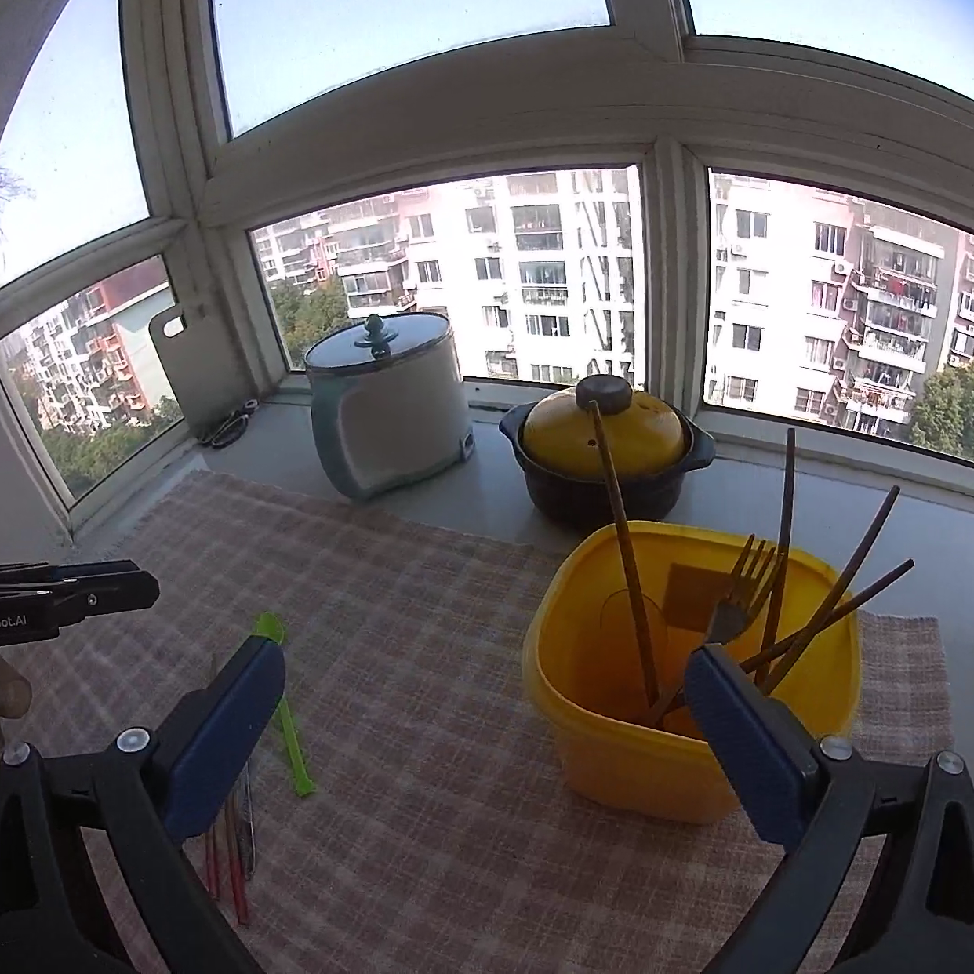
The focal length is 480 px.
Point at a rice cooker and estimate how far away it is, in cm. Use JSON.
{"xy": [390, 419], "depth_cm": 47.5}
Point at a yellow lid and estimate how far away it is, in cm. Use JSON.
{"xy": [643, 434], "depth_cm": 38.5}
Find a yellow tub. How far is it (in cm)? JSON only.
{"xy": [678, 773], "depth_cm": 15.6}
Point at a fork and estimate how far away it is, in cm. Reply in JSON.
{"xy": [752, 579], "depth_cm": 21.1}
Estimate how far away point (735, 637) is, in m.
0.213
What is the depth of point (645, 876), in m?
0.201
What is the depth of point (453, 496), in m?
0.506
